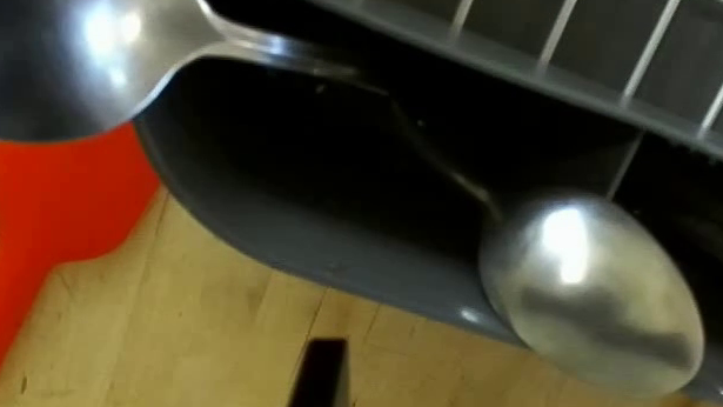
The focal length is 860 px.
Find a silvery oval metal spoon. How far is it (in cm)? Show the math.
Location: (596, 293)
Opposite edges: (498, 312), (575, 191)
Apparent span = √((575 − 498)² + (312 − 191)²) = 143 px
Actual span ≈ 3.0 cm
Distance from the camera = focal length × actual span / apparent span = 860 × 3.0 / 143 = 18.0 cm
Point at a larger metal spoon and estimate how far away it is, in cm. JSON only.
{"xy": [37, 7], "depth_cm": 12.0}
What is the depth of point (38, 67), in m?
0.124
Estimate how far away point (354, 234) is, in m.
0.189
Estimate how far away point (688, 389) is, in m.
0.198
